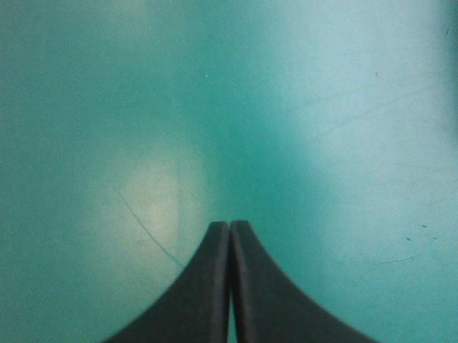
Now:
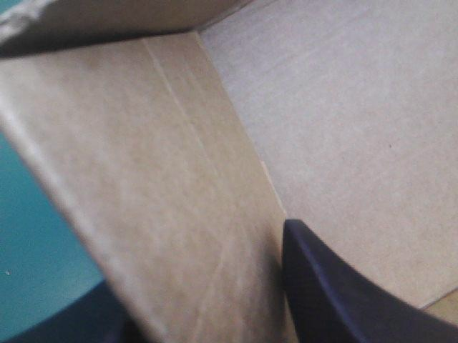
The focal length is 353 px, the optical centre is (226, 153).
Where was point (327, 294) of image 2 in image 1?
on the gripper
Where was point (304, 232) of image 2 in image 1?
on the gripper
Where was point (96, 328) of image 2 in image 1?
on the gripper
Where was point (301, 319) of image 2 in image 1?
on the gripper
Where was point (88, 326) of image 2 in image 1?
on the gripper
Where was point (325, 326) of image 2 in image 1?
on the gripper
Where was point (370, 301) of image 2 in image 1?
on the gripper
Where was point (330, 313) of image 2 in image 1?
on the gripper
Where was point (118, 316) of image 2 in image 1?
on the gripper
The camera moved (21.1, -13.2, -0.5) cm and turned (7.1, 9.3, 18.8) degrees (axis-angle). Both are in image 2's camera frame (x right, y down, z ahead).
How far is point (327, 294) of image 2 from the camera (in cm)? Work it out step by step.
Same point in image 1: it moves with the camera, so can't triangulate
Depth by eye ≈ 7.5 cm
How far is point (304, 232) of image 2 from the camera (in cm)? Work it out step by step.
Same point in image 1: it moves with the camera, so can't triangulate
Depth by eye ≈ 10.4 cm
